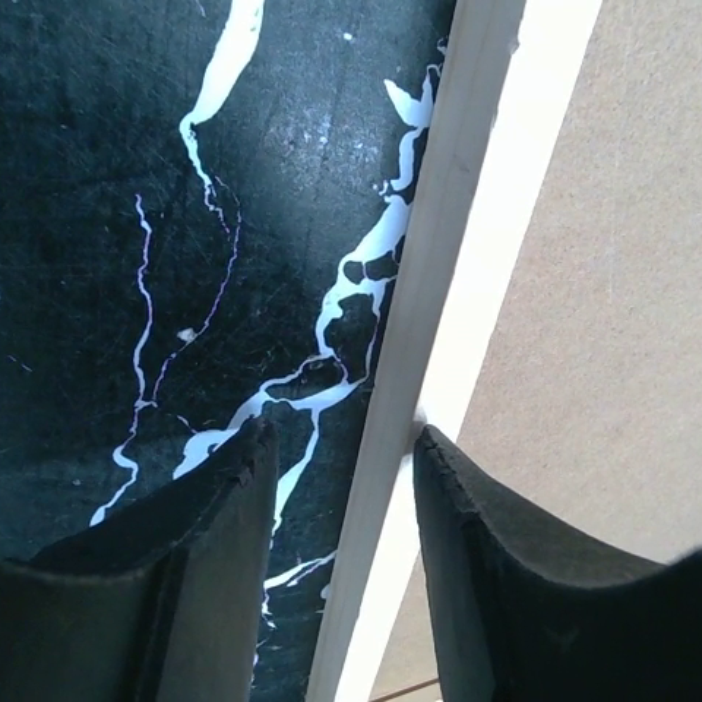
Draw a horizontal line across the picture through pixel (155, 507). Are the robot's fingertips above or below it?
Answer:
Above.
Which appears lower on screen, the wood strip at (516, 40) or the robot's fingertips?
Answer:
The robot's fingertips.
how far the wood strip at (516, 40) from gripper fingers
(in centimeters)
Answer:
8.9 cm.
